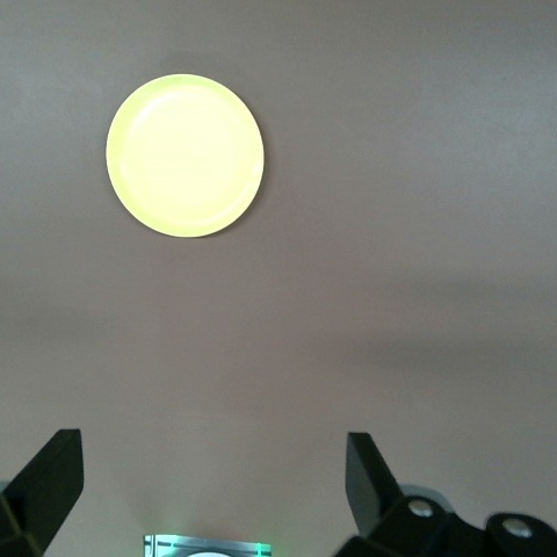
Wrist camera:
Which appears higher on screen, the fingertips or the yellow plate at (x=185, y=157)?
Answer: the yellow plate at (x=185, y=157)
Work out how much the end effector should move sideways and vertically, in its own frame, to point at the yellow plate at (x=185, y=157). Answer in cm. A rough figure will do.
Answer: left 6 centimeters and up 16 centimeters
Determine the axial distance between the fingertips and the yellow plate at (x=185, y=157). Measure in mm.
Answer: 398 millimeters
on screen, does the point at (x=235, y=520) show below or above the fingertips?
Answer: below
